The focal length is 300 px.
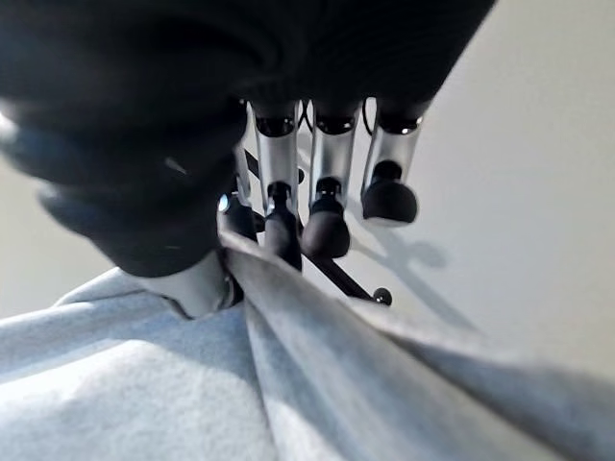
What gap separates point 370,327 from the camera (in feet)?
0.259

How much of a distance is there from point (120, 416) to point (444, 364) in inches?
3.49

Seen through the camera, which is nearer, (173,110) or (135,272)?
(173,110)

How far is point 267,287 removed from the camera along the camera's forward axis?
0.087 m

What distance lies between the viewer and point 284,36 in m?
0.047

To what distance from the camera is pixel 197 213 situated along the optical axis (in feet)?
0.216

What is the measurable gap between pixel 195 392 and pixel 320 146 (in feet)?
0.331

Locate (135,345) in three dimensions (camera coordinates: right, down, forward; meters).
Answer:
(-0.055, 0.035, 0.106)

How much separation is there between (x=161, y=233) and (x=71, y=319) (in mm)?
61

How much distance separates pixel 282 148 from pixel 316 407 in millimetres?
89

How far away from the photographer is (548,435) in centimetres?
6.8

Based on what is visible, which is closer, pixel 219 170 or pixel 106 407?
pixel 219 170

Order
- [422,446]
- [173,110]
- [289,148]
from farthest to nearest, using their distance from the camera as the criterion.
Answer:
[289,148], [422,446], [173,110]

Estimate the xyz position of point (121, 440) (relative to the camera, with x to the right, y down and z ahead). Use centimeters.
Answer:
(-4.7, 5.4, 8.3)

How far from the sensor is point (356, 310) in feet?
0.280

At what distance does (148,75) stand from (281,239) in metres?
0.083

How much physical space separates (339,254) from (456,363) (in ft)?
0.223

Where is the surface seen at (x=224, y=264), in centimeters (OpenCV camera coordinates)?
(-2.1, 0.6, 9.1)

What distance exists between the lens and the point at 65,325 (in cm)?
10.0

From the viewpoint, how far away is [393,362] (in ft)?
0.237

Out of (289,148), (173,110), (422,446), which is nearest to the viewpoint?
(173,110)

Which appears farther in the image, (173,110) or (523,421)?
(523,421)

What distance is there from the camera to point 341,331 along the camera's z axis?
7.6 cm
